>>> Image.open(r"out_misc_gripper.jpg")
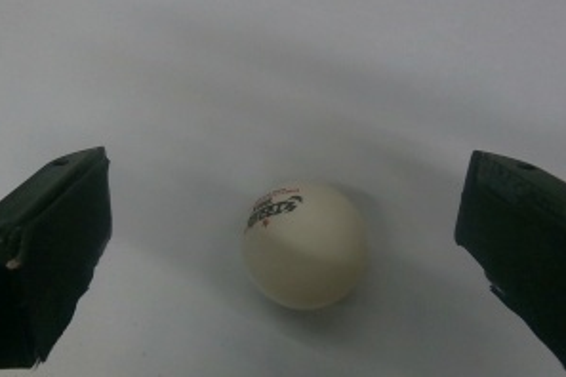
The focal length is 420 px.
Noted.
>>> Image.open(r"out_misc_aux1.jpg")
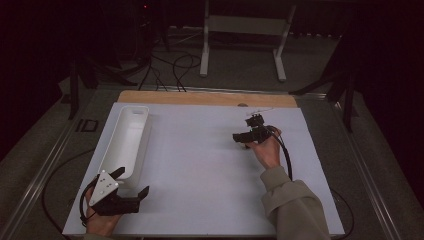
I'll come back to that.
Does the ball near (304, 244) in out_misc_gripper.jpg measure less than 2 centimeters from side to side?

no

